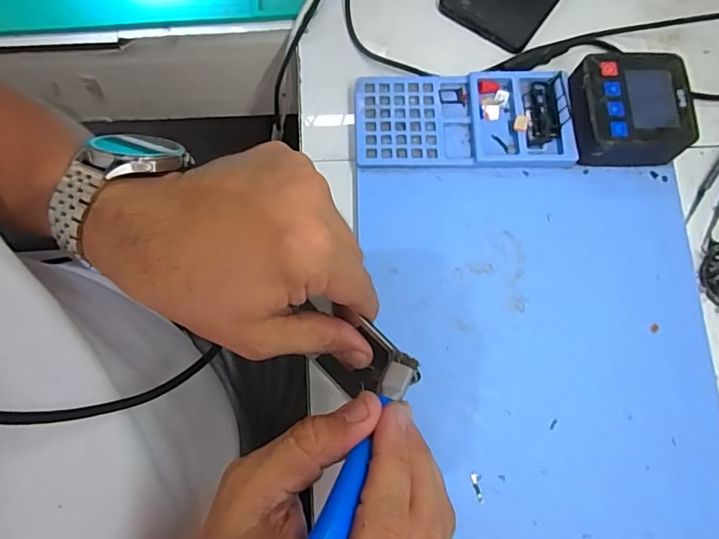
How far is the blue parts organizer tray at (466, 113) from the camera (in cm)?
36.2
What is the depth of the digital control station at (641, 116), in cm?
35.5
